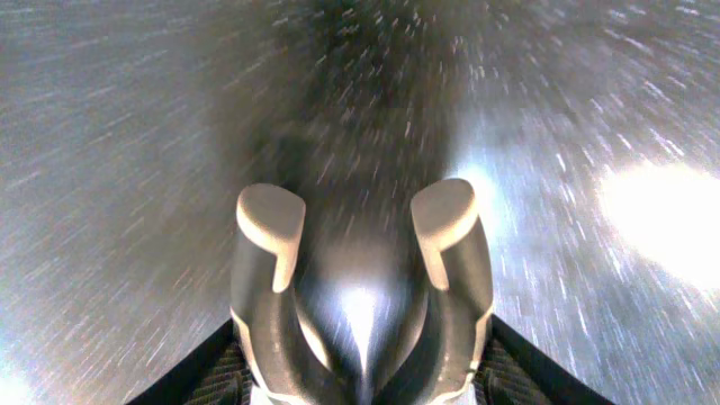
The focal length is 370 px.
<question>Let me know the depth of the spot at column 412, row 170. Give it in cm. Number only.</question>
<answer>9.0</answer>
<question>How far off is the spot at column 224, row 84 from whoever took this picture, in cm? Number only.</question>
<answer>8.0</answer>
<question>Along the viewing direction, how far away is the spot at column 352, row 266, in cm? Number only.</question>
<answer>9.9</answer>
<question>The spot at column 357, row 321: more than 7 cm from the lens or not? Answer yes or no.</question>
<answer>Yes.</answer>
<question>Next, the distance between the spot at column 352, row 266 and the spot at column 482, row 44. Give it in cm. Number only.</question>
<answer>6.2</answer>
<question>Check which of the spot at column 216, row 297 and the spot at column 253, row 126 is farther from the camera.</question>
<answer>spot at column 216, row 297</answer>
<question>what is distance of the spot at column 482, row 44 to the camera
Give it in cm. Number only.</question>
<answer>7.8</answer>
